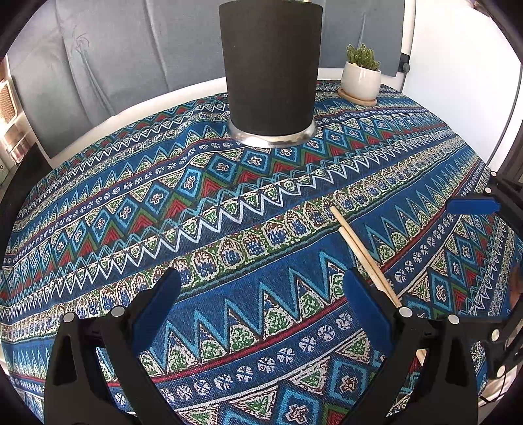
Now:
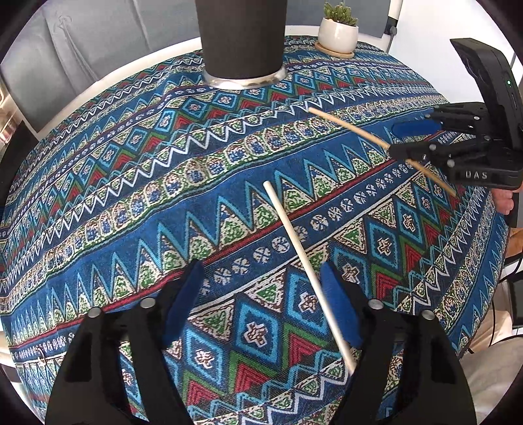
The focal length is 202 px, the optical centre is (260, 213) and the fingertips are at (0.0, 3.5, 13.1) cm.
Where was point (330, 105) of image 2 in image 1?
[366, 169]
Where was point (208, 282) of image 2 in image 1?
[251, 370]
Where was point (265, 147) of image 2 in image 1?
[307, 224]
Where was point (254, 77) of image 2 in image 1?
[284, 134]
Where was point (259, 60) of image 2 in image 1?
[289, 116]
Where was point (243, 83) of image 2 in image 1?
[273, 140]
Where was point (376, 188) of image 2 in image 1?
[413, 263]
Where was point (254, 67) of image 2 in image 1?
[283, 123]
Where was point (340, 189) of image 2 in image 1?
[382, 269]
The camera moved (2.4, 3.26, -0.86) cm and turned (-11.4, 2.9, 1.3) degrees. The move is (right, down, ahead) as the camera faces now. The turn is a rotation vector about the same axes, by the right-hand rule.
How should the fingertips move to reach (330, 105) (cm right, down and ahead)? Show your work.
Same point in image 1: (366, 169)
Lens distortion: significant, but it mostly cancels in the depth
Without the rotation = (366, 169) rotated by (11.4, -2.9, -1.3) degrees = (358, 124)
Shift in x = 358 - 330 = 28 px
Pixels from centre = 358 - 260 = 98 px
Depth = (focal length * move right - pixels from centre * move ahead) / shift = (202 * 2.4 - 98 * (-0.86)) / 28 = (484.8 - (-84.28)) / 28 = 569.08 / 28 = 20.3 cm
Right of the camera: about 8.2 cm
Down from the camera: about -12.7 cm
From the fingertips = (right, down, depth) - fingertips = (8.2, -12.7, 20.3) - (0.0, 3.5, 13.1) = (8.2, -16.2, 7.2) cm
Would the fingertips close on that exact spot? no
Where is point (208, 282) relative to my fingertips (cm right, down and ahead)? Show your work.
Same point in image 1: (251, 370)
Lens distortion: significant, but it mostly cancels in the depth
Without the rotation = (251, 370) rotated by (11.4, -2.9, -1.3) degrees = (245, 314)
Shift in x = 245 - 208 = 37 px
Pixels from centre = 245 - 260 = -15 px
Depth = (focal length * move right - pixels from centre * move ahead) / shift = (202 * 2.4 - (-15) * (-0.86)) / 37 = (484.8 - 12.9) / 37 = 471.9 / 37 = 12.8 cm
Right of the camera: about -3.5 cm
Down from the camera: about 4.7 cm
From the fingertips = (right, down, depth) - fingertips = (-3.5, 4.7, 12.8) - (0.0, 3.5, 13.1) = (-3.5, 1.2, -0.3) cm
Would the fingertips close on that exact spot? maybe
